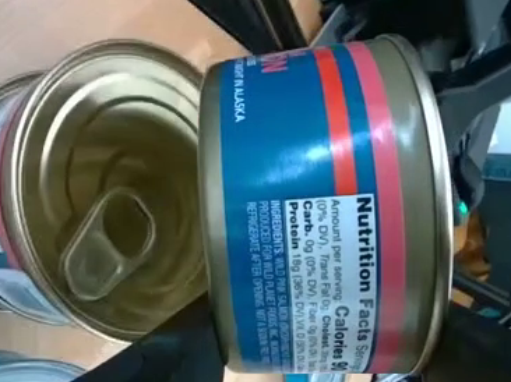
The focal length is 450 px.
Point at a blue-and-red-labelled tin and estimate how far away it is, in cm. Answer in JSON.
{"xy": [327, 211], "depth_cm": 7.9}
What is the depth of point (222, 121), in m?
0.08
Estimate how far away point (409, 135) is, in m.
0.08
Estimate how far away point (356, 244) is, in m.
0.08
